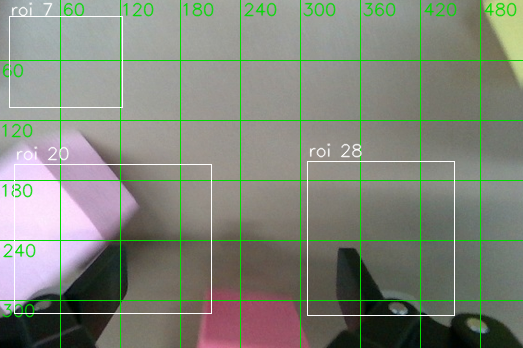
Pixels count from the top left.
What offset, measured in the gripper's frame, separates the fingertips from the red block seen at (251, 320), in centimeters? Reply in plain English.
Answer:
To get to the red block seen at (251, 320): 0.8 cm right, 5.4 cm down and 4.1 cm forward.
